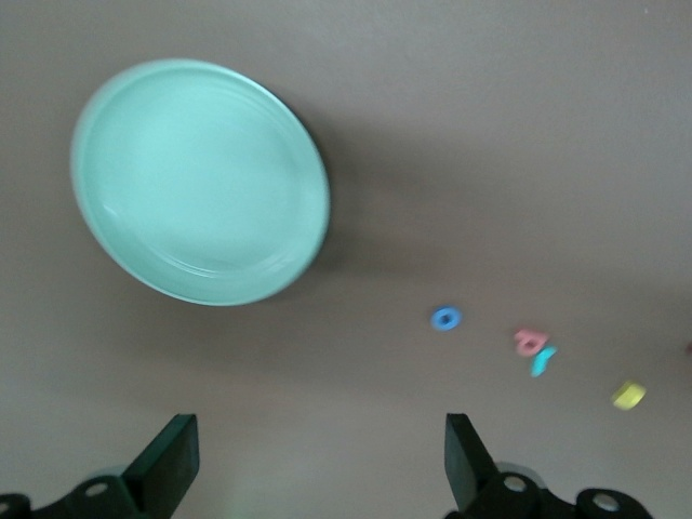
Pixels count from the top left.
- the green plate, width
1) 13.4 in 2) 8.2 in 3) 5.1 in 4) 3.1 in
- 2
